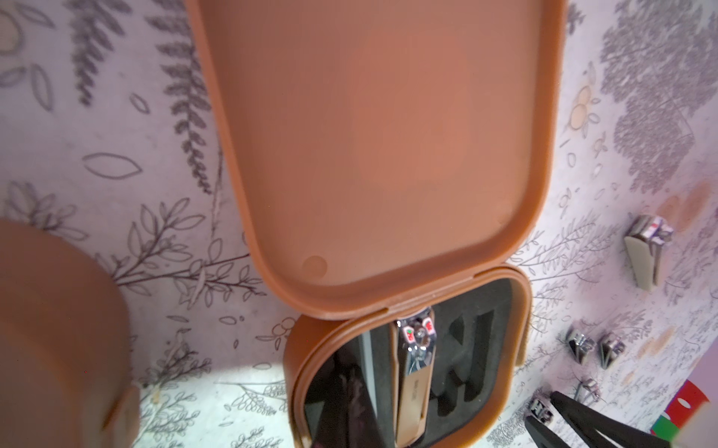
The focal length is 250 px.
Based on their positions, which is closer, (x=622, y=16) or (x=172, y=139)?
(x=172, y=139)

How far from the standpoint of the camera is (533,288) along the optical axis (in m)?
0.139

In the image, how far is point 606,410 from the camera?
0.917 ft

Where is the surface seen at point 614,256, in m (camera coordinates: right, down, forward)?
(0.172, 0.015, 0.162)

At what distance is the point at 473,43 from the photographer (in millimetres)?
72

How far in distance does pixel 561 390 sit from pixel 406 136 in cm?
25.6

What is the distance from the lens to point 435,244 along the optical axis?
0.279 feet

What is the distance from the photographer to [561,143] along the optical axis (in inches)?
4.28

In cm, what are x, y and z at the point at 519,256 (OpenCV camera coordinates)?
(8.4, 1.1, 12.4)

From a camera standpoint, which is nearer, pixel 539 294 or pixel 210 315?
pixel 210 315

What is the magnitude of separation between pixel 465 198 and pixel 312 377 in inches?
2.92

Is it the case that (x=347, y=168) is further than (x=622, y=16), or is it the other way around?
(x=622, y=16)

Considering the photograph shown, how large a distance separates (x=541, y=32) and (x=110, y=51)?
0.117 m

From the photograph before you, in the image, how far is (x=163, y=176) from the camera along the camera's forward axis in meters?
0.062

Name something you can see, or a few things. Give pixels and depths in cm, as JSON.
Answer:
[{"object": "open brown case", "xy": [387, 135], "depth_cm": 7.0}]

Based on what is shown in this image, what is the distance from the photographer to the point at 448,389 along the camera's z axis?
0.117 metres

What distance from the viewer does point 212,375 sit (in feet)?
0.278

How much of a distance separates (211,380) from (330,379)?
40 millimetres
